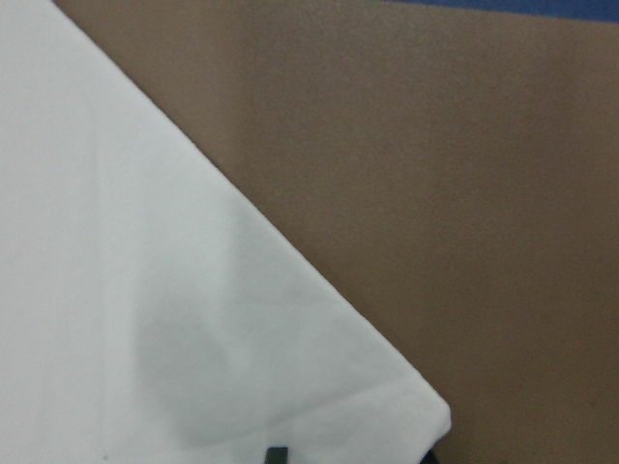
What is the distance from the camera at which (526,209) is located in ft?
0.48

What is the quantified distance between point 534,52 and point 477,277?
0.247ft

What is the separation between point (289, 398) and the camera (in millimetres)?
150

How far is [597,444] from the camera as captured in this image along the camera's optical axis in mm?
146

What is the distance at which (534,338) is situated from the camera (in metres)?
0.15

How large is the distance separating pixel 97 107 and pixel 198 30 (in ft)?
0.14

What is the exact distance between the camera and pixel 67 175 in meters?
0.15

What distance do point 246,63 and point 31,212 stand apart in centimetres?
8.9

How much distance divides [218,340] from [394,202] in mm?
75

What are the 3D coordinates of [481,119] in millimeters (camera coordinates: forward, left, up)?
(145, -55, 36)

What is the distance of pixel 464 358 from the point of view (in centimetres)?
14.7

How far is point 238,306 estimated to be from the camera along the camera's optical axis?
0.492 ft

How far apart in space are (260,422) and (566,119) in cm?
14.2

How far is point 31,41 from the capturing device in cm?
15.1

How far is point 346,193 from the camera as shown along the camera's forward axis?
0.15 m

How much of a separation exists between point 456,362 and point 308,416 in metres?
0.05

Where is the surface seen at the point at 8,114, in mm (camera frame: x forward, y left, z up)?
(152, 103, 40)

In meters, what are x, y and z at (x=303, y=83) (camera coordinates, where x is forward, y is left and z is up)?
(0.147, 0.002, 0.048)
